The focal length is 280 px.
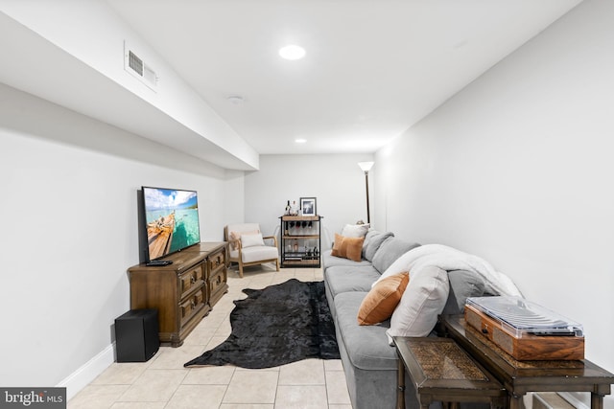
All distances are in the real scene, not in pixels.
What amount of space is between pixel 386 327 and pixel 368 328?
130mm

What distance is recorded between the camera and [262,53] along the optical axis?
6.47 ft

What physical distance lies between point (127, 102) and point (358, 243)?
132 inches

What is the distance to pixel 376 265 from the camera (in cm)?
362

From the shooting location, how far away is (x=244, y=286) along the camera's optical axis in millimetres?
4574

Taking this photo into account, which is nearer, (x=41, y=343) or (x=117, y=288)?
(x=41, y=343)

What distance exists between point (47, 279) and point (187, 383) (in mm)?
1232

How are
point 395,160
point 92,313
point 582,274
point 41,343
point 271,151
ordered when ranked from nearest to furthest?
point 582,274
point 41,343
point 92,313
point 395,160
point 271,151

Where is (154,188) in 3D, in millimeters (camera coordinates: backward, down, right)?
(-3008, -175, -1632)

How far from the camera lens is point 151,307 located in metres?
2.70

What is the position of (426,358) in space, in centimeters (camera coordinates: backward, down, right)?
(-144, 80, 61)

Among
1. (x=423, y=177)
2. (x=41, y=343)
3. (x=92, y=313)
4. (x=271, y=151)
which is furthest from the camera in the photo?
(x=271, y=151)

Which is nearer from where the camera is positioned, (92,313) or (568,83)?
(568,83)

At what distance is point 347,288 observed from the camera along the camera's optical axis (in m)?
2.95

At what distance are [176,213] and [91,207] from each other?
1.16 metres

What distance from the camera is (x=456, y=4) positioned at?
58.7 inches

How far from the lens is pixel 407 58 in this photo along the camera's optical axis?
209cm

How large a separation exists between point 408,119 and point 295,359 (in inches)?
122

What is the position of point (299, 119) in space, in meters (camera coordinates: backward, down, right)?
(-3.61, -1.10, -0.09)

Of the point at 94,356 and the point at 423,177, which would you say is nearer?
the point at 94,356

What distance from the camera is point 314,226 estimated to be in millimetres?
6234

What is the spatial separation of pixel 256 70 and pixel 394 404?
252cm

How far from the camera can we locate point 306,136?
4.55 m
